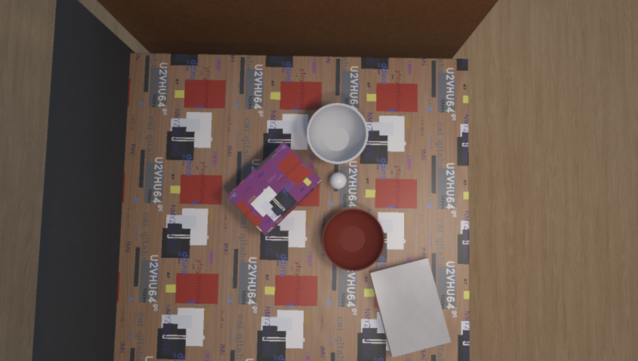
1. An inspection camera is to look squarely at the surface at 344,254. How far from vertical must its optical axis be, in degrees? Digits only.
34
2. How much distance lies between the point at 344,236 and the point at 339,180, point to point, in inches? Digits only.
5.4
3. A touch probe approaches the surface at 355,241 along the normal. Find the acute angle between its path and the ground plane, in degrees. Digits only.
90
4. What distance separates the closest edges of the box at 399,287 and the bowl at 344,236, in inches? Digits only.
0.6
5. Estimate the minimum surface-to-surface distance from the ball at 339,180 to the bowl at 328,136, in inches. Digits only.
0.9
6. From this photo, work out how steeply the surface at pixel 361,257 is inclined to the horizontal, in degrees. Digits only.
39
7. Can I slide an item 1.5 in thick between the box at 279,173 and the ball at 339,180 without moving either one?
No.
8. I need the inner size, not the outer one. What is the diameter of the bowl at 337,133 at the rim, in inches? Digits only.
5.1
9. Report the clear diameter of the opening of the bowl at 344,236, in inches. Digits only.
5.4
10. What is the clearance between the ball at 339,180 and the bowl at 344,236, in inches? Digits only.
2.2
